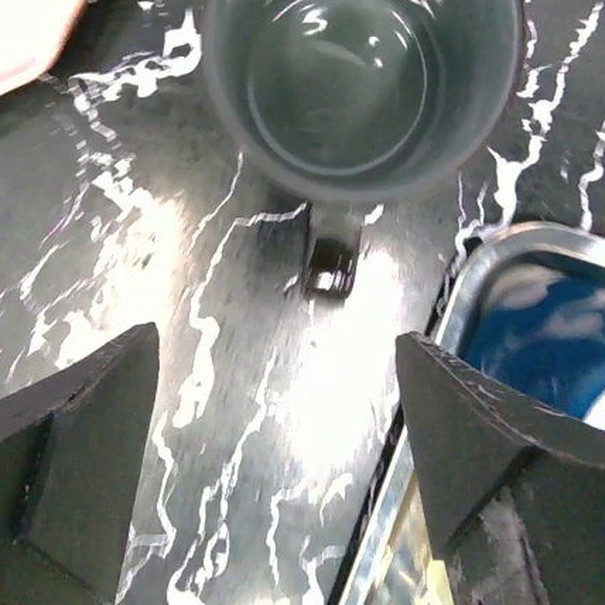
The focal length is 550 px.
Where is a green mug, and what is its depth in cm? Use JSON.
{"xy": [365, 45], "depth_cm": 16.8}
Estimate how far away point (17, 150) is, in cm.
23.8
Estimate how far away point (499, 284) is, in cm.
24.7
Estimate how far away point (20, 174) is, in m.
0.24
